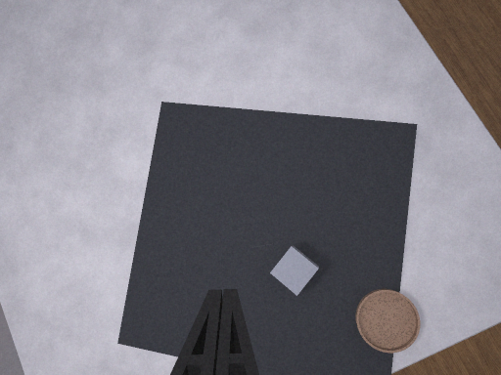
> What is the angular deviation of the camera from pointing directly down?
around 13°
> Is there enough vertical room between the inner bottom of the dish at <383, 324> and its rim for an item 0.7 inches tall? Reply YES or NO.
NO
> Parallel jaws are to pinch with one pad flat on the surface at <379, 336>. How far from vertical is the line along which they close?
around 0°
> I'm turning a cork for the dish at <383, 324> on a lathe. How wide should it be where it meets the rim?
around 2.6 inches
